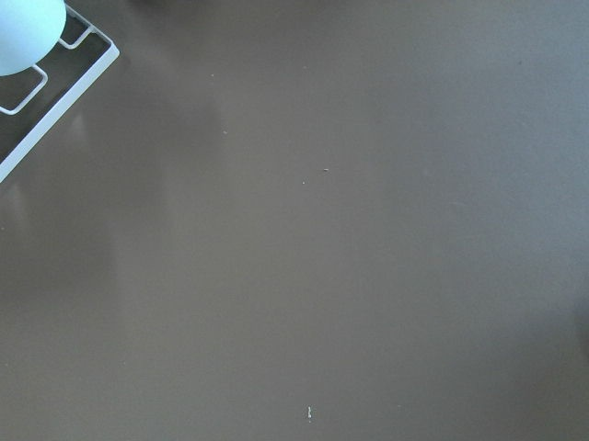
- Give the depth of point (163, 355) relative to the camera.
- Estimated at 33.0cm.
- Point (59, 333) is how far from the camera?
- 33.0cm.
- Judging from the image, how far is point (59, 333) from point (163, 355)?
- roughly 8.2cm
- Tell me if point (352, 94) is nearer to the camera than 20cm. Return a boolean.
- False
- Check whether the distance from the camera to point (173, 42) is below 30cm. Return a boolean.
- False
